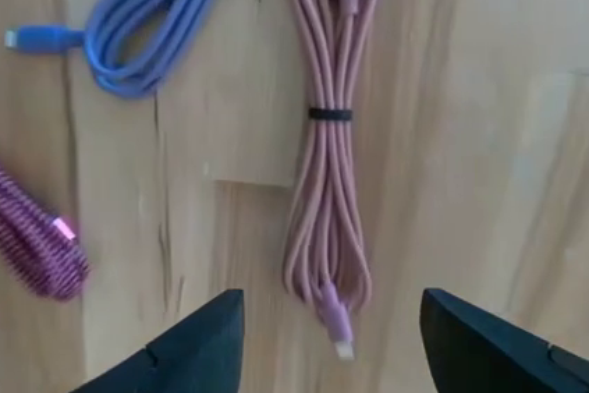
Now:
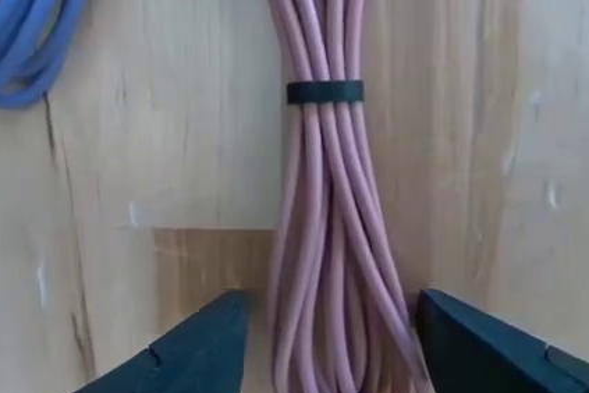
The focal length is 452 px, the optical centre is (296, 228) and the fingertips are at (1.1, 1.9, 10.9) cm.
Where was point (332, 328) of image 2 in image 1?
[319, 246]
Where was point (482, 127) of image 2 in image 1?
[417, 136]
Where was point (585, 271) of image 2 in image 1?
[462, 230]
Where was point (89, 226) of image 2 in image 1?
[176, 175]
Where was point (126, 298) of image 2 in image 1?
[195, 221]
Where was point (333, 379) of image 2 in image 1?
[317, 275]
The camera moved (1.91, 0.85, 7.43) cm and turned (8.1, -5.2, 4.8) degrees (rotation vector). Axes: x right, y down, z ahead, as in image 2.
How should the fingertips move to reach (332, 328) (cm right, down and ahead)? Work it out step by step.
Same point in image 1: (319, 246)
Lens distortion: small
Corrected for the turn = (319, 246) rotated by (-8.1, 5.2, -4.8) degrees = (365, 307)
Disparity in x = 365 - 332 = 33 px
Pixels from centre = 365 - 296 = 69 px
Depth = (focal length * move right - pixels from centre * move ahead) / disparity = (452 * 1.91 - 69 * 7.43) / 33 = (863.32 - 512.67) / 33 = 350.65 / 33 = 10.6 cm
Right of the camera = (x - centre x) * depth / focal length = (332 - 296) * 10.6 / 452 = 0.8 cm
Down from the camera = (y - centre y) * depth / focal length = (328 - 228) * 10.6 / 452 = 2.3 cm
From the fingertips = (right, down, depth) - fingertips = (0.8, 2.3, 10.6) - (1.1, 1.9, 10.9) = (-0.3, 0.4, -0.3) cm
Would the fingertips close on that exact spot? yes
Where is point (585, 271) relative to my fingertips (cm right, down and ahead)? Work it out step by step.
Same point in image 1: (462, 230)
Lens distortion: small
Corrected for the turn = (462, 230) rotated by (-8.1, 5.2, -4.8) degrees = (514, 279)
Disparity in x = 514 - 585 = -71 px
Pixels from centre = 514 - 296 = 218 px
Depth = (focal length * move right - pixels from centre * move ahead) / disparity = (452 * 1.91 - 218 * 7.43) / (-71) = (863.32 - 1619.74) / (-71) = -756.42 / (-71) = 10.7 cm
Right of the camera = (x - centre x) * depth / focal length = (585 - 296) * 10.7 / 452 = 6.8 cm
Down from the camera = (y - centre y) * depth / focal length = (271 - 228) * 10.7 / 452 = 1.0 cm
From the fingertips = (right, down, depth) - fingertips = (6.8, 1.0, 10.7) - (1.1, 1.9, 10.9) = (5.7, -0.9, -0.2) cm
Would the fingertips close on that exact spot? no
